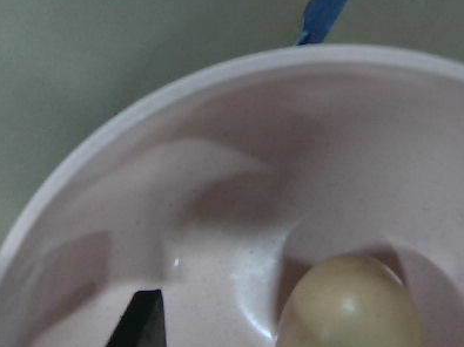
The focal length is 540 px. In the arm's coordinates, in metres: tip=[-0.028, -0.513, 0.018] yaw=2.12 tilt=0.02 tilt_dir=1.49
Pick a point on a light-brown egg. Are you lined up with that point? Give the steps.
Light-brown egg: pixel (348, 324)
Spot straight below the gripper: (322, 303)
Offset right in the picture ≈ 0.006 m
Offset up in the picture ≈ 0.001 m
Picture right, in the arm's axes = (cos(yaw), sin(yaw)) = (cos(2.12), sin(2.12)) = (-0.522, 0.853)
Picture up, in the arm's axes = (-sin(yaw), cos(yaw)) = (-0.853, -0.522)
Move = offset right × picture right + offset up × picture up = 0.006 × (-0.522, 0.853) + 0.001 × (-0.853, -0.522) = (-0.004, 0.005) m
New position = tip + move = (-0.028, -0.513) + (-0.004, 0.005) = (-0.032, -0.508) m
Distance to move = √((-0.004)² + 0.005²) = 0.006 m
Lined up (within 0.02 m)? 0.006 < 0.02, so yes
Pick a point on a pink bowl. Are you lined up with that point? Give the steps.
Pink bowl: pixel (255, 130)
Spot straight below the gripper: (322, 303)
Offset right in the picture ≈ -0.018 m
Offset up in the picture ≈ 0.052 m
Picture right, in the arm's axes = (cos(yaw), sin(yaw)) = (cos(2.12), sin(2.12)) = (-0.522, 0.853)
Picture up, in the arm's axes = (-sin(yaw), cos(yaw)) = (-0.853, -0.522)
Move = offset right × picture right + offset up × picture up = -0.018 × (-0.522, 0.853) + 0.052 × (-0.853, -0.522) = (-0.035, -0.042) m
New position = tip + move = (-0.028, -0.513) + (-0.035, -0.042) = (-0.063, -0.555) m
Distance to move = √((-0.035)² + (-0.042)²) = 0.055 m
Lined up (within 0.02 m)? 0.055 ≥ 0.02, so no
